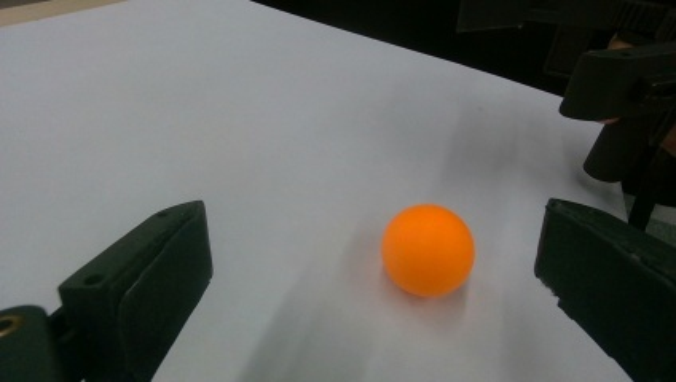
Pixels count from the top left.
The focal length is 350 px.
Q: Determine whether the orange ball is narrower than 6 cm.
[A] No [B] Yes
A: B
Q: Please report the distance between the lens and the orange ball.
[A] 25.7 cm [B] 13.9 cm
A: B
